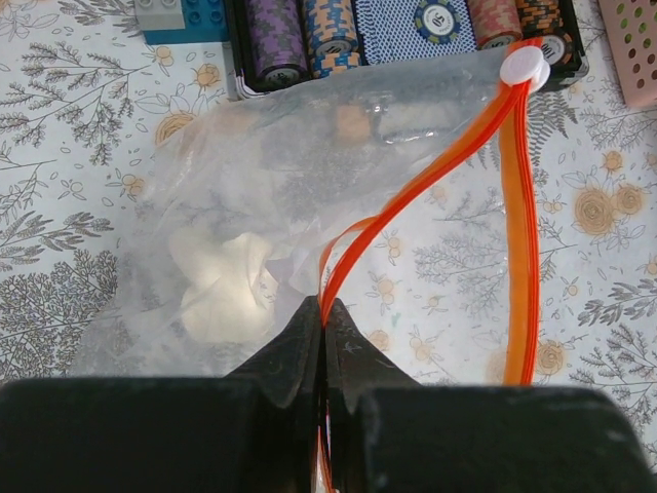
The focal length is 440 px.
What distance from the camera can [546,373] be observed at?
0.372m

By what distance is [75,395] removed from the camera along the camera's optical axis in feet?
0.108

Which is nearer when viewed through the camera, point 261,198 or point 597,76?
point 261,198

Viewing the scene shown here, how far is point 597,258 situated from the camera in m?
0.396

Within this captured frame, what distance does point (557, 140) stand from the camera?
1.331 ft

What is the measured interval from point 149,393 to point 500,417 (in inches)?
1.03

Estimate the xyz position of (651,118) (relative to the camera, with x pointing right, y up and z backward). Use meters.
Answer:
(0.317, 0.125, -0.429)

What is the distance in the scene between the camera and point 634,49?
40.5 cm

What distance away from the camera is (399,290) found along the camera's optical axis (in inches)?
14.10

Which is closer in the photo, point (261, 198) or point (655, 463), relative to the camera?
point (261, 198)

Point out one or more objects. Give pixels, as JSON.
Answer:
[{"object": "white slider", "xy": [523, 67]}, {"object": "clear bag", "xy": [253, 175]}, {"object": "zipper", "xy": [427, 185]}]

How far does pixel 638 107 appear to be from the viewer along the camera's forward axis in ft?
1.377

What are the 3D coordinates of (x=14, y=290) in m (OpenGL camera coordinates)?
(-0.220, -0.031, -0.306)

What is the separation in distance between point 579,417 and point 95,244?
34.5 cm

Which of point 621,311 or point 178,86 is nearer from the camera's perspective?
point 178,86

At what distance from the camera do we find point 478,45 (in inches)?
14.61

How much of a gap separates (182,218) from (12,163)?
0.126m

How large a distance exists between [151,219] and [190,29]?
0.149 metres
